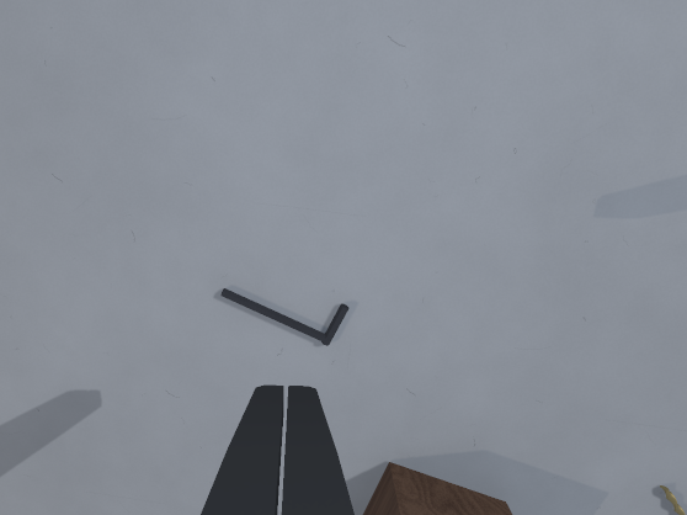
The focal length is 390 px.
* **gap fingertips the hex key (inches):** 2.9
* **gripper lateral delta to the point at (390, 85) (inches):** right by 1.4
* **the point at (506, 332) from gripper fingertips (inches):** 4.5
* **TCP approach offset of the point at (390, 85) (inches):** 2.9
